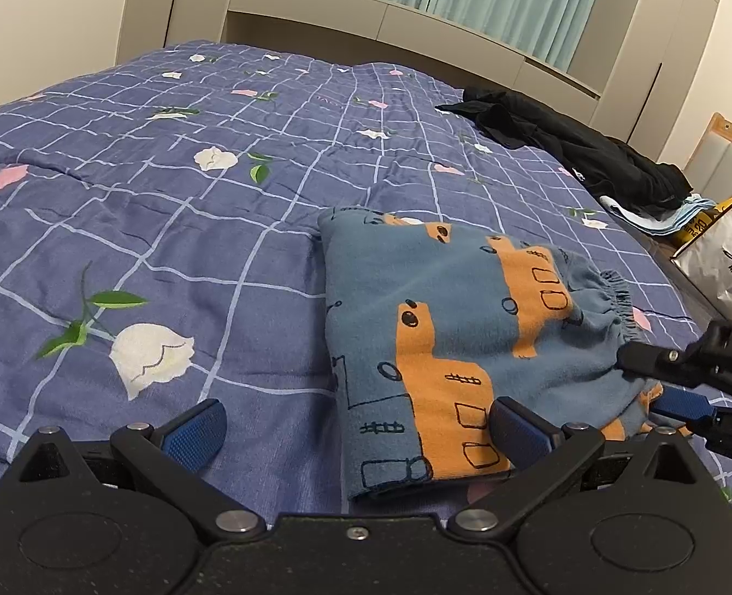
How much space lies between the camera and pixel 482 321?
0.573ft

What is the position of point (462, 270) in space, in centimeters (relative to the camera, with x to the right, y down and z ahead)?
(4.7, -1.3, 19.5)

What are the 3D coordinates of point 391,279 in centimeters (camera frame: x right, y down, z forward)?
(1.2, -0.8, 19.1)

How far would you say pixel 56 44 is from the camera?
39.66 inches

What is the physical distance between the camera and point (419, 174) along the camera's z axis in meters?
0.436

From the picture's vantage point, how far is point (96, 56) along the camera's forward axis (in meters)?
1.312

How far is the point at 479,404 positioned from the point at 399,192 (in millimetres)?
267

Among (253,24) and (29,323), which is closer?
(29,323)

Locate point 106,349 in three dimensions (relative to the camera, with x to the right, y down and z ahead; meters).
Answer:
(-0.114, 0.023, 0.153)

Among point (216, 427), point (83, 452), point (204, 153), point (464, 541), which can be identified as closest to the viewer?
point (464, 541)

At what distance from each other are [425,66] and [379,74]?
2.480 feet

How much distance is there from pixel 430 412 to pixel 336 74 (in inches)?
43.24

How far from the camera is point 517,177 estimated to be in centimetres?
58.3

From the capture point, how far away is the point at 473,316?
176mm

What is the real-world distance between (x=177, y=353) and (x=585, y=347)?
0.199 m

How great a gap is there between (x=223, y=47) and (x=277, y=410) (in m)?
1.204

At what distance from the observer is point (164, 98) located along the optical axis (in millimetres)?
463

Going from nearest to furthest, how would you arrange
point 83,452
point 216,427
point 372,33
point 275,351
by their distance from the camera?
point 83,452, point 216,427, point 275,351, point 372,33

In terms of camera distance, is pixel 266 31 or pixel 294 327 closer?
pixel 294 327

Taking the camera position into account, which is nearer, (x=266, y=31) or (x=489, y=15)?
(x=266, y=31)

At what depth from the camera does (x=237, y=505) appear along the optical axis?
0.206 ft

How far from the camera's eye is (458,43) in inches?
60.79

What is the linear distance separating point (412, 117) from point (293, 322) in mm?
588
